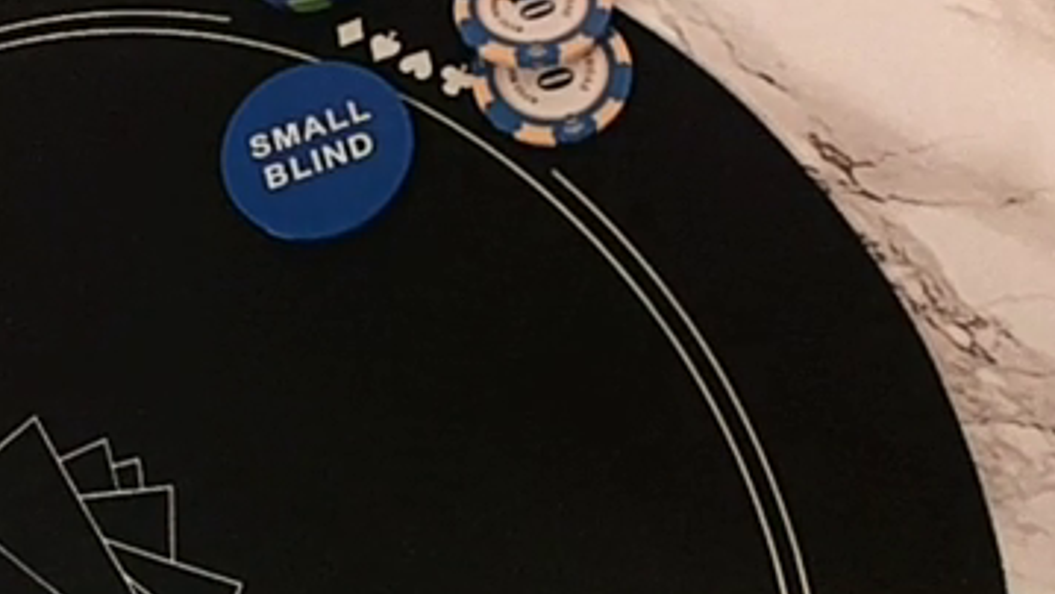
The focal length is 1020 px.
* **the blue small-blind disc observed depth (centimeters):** 24.9
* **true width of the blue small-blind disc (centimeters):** 4.9
